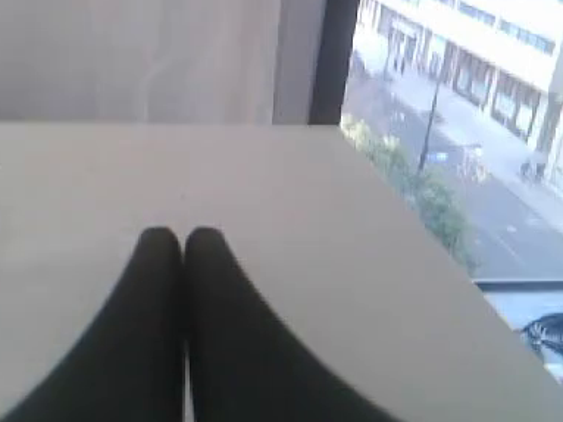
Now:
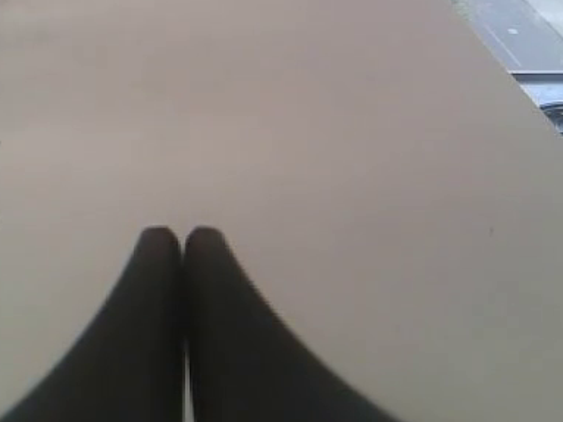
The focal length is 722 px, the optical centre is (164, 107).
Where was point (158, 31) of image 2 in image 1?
hidden
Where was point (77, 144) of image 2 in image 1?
hidden
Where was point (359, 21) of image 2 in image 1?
[344, 245]
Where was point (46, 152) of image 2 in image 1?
hidden
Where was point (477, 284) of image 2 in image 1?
out of view
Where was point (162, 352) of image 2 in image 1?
on the gripper
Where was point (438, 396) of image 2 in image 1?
out of view
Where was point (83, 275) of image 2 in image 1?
out of view
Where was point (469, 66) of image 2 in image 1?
[453, 293]
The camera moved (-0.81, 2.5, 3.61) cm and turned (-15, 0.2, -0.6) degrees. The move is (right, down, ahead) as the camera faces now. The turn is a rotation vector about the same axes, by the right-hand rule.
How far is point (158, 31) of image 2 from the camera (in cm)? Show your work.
Same point in image 1: hidden, so can't triangulate
Estimated depth ≈ 53.5 cm
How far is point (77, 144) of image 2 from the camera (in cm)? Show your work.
Same point in image 1: hidden, so can't triangulate
Estimated depth ≈ 41.8 cm
